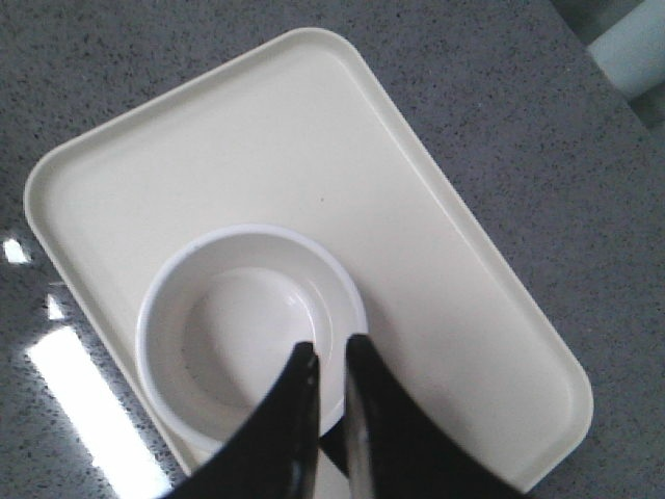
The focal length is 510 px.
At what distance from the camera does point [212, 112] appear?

0.317 m

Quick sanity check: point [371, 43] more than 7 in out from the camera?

Yes

